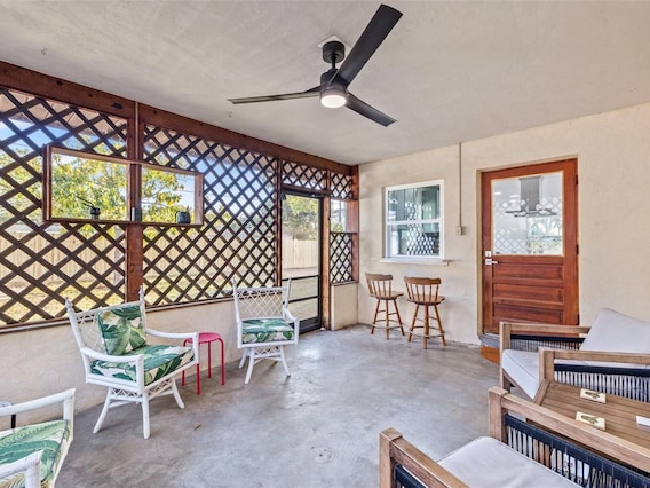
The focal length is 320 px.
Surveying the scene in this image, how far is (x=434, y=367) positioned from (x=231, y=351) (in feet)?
6.54

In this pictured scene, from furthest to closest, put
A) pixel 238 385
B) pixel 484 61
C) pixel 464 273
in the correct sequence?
pixel 464 273 → pixel 238 385 → pixel 484 61

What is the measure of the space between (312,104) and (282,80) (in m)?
0.46

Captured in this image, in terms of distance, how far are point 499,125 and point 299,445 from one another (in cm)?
329

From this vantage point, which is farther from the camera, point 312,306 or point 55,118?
point 312,306

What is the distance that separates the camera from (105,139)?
8.26 feet

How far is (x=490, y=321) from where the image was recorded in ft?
12.0

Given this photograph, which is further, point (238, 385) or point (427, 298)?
point (427, 298)

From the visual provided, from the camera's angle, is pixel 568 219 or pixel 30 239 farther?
pixel 568 219

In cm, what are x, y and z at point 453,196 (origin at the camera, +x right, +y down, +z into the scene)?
(155, -57, 387)

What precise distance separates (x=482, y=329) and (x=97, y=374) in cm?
366

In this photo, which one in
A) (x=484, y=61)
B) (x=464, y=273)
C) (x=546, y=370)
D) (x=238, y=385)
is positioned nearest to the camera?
(x=546, y=370)

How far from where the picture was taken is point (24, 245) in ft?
7.02

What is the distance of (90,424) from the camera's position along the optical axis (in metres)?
2.14

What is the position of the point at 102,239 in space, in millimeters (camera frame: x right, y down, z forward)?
(-1726, -31, 2490)

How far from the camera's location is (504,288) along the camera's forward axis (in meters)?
3.59

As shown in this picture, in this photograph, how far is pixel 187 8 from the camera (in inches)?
62.9

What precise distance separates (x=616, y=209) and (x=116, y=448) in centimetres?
420

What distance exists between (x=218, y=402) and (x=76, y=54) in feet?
8.25

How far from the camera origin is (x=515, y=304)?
138 inches

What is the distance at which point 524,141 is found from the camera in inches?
131

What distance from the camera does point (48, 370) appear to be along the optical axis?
2.19m

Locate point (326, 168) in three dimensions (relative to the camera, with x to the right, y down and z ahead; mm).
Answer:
(24, -1032, 4422)
